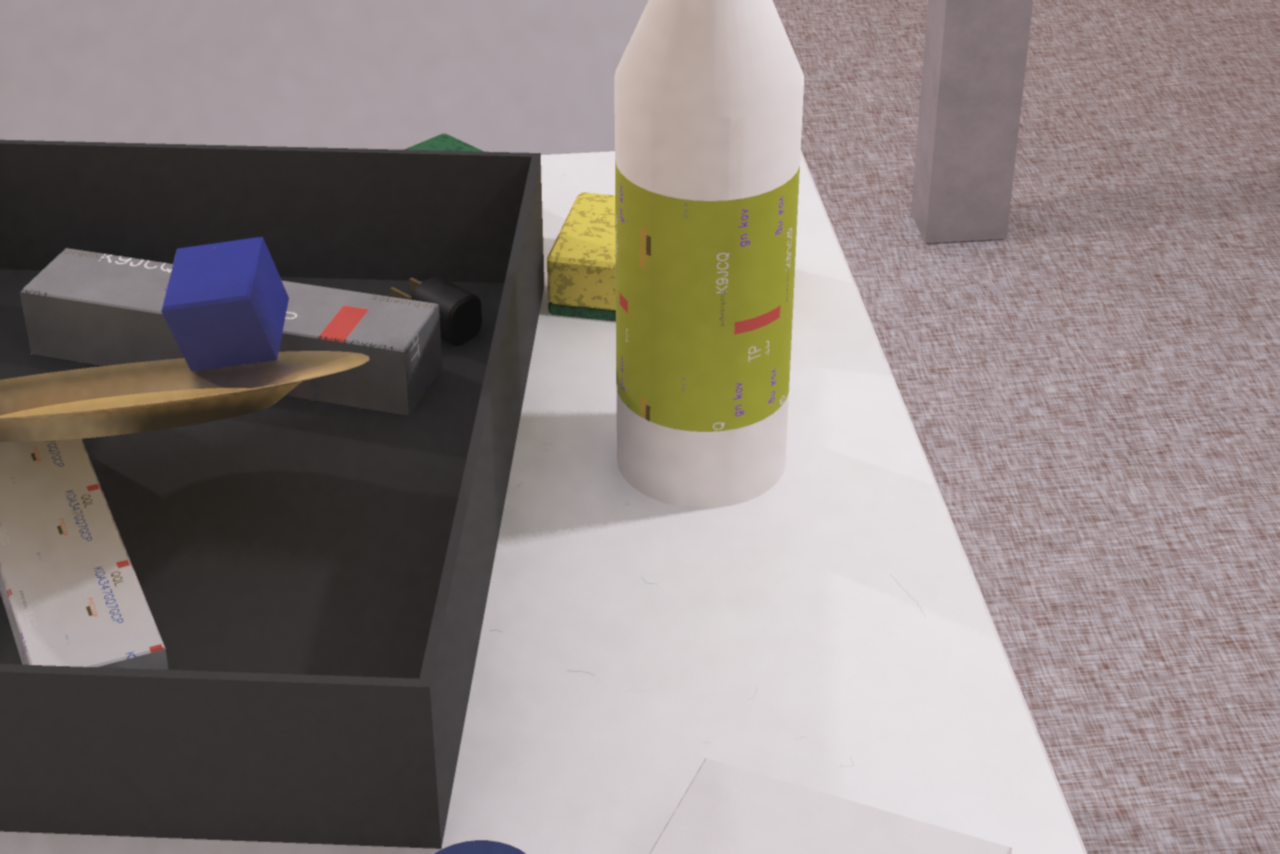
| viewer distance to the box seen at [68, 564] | 81cm. |
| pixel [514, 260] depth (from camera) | 94cm. |
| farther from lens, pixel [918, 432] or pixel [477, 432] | Pixel [918, 432]. |
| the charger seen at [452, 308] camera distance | 100cm. |
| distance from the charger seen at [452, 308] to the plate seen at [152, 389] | 16cm. |
